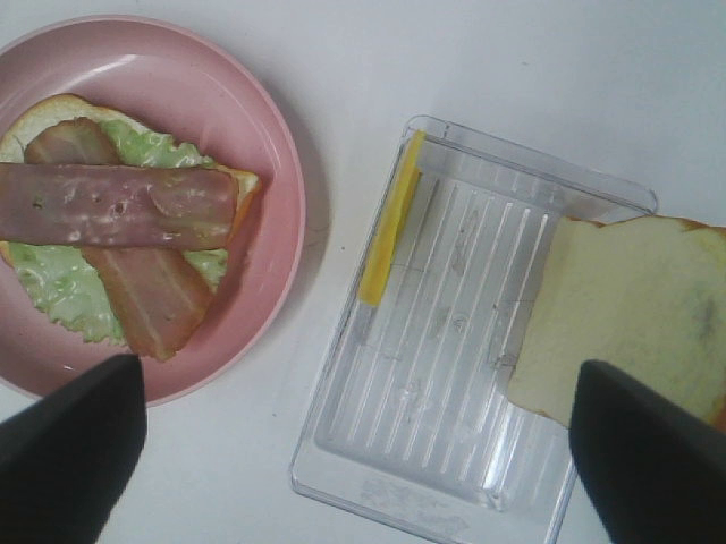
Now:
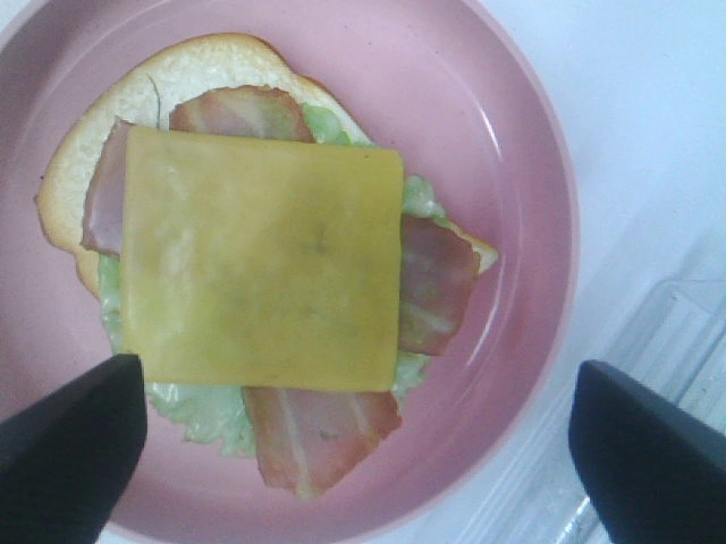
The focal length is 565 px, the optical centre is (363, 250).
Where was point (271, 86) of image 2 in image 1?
[78, 117]
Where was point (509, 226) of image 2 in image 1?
[273, 158]
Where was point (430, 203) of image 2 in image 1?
[198, 156]
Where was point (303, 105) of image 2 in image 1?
[100, 122]
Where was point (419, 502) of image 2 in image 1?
[243, 348]
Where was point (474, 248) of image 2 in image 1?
[237, 176]
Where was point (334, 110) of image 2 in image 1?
[123, 120]
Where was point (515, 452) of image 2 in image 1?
[337, 314]
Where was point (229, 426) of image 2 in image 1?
[106, 325]
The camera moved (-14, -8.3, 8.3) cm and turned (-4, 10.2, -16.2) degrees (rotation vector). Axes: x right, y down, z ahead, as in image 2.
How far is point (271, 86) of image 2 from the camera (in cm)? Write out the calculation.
Match in image 1: (78, 117)
Lens distortion: small
With the camera's turn undone = (78, 117) rotated by (4, -10.2, 16.2) degrees = (-7, -43)
Parallax in x = -7 - 271 = -278 px
Pixels from centre = -7 - 363 = -370 px
Depth = (focal length × move right - pixels from centre × move ahead) / parallax = (565 × (-14) - (-370) × 8.3) / (-278) = (-7910 - (-3071)) / (-278) = -4839 / (-278) = 17.4 cm
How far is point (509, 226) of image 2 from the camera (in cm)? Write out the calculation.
Match in image 1: (273, 158)
Lens distortion: small
With the camera's turn undone = (273, 158) rotated by (4, -10.2, 16.2) degrees = (202, 75)
Parallax in x = 202 - 509 = -307 px
Pixels from centre = 202 - 363 = -161 px
Depth = (focal length × move right - pixels from centre × move ahead) / parallax = (565 × (-14) - (-161) × 8.3) / (-307) = (-7910 - (-1336.3)) / (-307) = -6573.7 / (-307) = 21.4 cm
